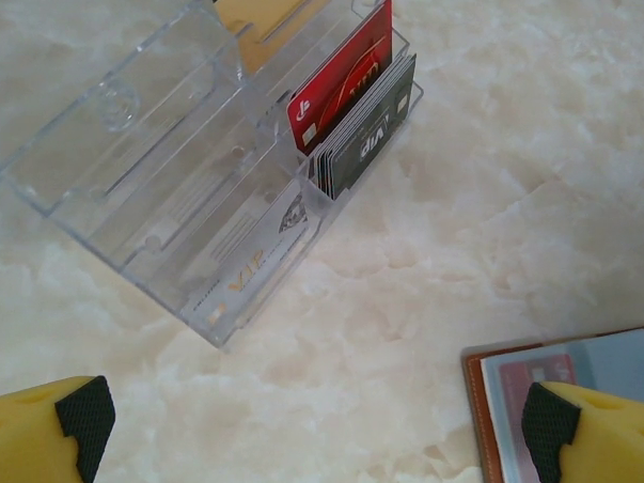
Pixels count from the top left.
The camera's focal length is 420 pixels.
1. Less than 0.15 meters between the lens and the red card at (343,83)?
no
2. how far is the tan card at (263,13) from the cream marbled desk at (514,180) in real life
0.209 meters
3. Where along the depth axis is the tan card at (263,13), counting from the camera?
0.190 meters
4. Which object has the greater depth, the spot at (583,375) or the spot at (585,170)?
the spot at (585,170)
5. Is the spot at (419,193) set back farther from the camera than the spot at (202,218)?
yes
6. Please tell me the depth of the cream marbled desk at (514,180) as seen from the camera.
0.304 meters
